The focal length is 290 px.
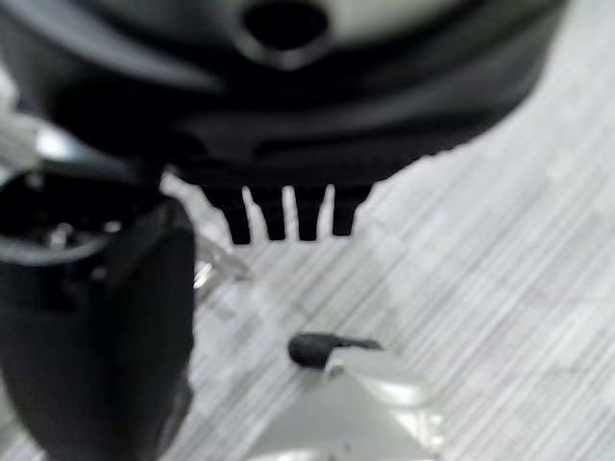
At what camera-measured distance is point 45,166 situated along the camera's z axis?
75mm

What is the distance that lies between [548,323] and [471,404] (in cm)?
23.1

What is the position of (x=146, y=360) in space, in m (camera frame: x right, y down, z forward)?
(-0.057, 0.043, 0.103)

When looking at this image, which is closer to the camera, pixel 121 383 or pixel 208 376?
pixel 121 383

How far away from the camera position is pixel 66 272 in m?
0.077

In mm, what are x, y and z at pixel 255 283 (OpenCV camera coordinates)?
(-108, 90, 601)

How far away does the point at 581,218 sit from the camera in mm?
629

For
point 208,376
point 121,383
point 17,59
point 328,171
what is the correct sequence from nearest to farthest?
point 17,59
point 328,171
point 121,383
point 208,376

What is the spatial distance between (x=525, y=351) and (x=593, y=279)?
21.5cm

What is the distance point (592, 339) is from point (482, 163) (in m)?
0.422

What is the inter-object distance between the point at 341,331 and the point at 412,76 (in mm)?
579

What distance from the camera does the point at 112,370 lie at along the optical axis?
0.303 feet

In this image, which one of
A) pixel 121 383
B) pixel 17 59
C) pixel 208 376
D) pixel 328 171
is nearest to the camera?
pixel 17 59

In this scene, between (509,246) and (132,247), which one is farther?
(509,246)

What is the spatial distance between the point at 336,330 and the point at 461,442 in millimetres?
311

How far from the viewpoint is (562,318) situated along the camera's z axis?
59.2 cm

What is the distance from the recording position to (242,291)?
23.55 inches

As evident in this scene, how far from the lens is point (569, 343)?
584 millimetres

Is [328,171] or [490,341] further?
[490,341]

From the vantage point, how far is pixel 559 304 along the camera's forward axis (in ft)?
1.959

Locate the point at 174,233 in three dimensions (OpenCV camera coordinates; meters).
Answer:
(-0.045, -0.002, 0.099)

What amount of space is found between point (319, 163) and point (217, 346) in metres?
0.590

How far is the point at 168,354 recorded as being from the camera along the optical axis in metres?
0.110
